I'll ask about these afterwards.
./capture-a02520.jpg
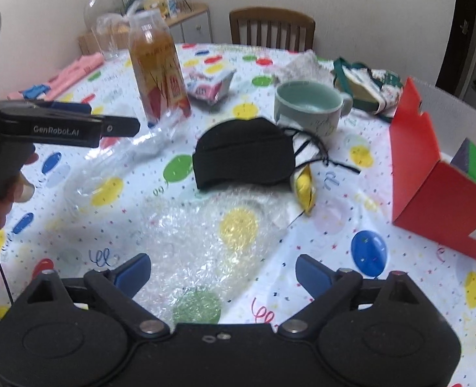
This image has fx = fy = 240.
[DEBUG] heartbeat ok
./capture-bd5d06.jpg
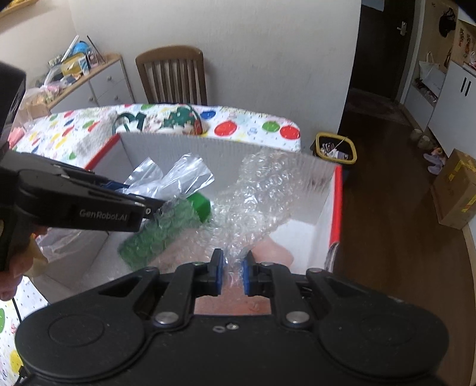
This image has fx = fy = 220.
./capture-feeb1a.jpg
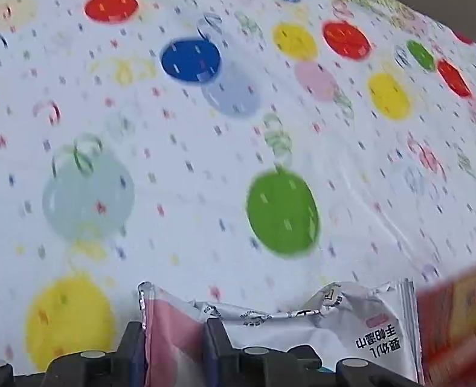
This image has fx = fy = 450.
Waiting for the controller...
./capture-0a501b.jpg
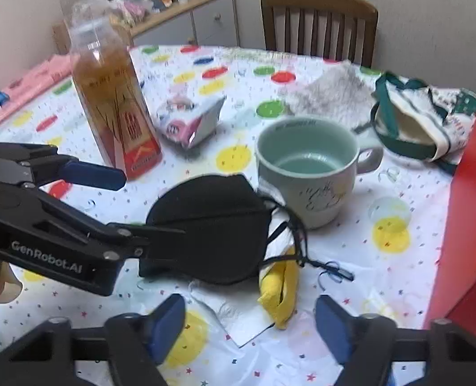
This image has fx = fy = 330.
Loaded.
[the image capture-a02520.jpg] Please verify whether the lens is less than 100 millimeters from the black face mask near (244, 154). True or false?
false

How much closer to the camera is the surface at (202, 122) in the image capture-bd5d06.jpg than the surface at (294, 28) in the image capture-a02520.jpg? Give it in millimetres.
525

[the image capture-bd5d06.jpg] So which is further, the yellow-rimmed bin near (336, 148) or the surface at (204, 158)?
yellow-rimmed bin near (336, 148)

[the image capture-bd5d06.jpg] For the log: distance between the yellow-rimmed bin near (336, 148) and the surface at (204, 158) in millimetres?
1106

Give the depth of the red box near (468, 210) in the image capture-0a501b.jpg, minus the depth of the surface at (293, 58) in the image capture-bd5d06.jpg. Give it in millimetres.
-675

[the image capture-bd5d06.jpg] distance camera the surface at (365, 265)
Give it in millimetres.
951

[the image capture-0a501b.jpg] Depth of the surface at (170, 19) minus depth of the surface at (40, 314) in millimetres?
645

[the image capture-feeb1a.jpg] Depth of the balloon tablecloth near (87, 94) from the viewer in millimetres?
238

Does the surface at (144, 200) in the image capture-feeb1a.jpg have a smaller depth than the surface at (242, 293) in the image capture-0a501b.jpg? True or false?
true

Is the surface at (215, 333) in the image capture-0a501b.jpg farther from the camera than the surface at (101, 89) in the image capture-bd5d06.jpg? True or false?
false

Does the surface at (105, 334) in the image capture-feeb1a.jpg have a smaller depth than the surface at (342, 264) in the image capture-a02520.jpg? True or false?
true

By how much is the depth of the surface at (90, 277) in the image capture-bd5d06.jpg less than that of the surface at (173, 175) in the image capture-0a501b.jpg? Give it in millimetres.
134

